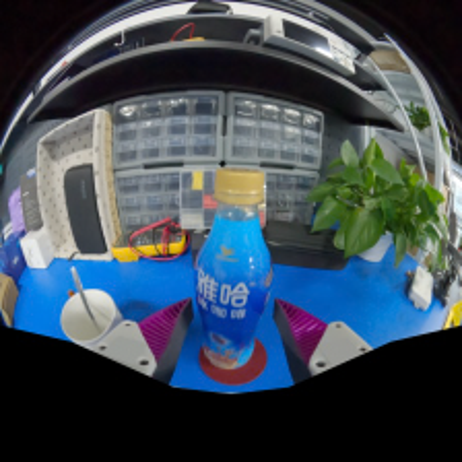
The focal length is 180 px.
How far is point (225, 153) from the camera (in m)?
0.404
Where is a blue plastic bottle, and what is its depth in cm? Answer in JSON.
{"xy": [234, 267], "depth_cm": 10.7}
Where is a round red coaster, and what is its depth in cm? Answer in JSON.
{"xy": [248, 372], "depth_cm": 16.9}
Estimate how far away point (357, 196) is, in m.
0.320
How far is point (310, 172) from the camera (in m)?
0.465
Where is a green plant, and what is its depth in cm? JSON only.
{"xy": [368, 196], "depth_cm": 27.2}
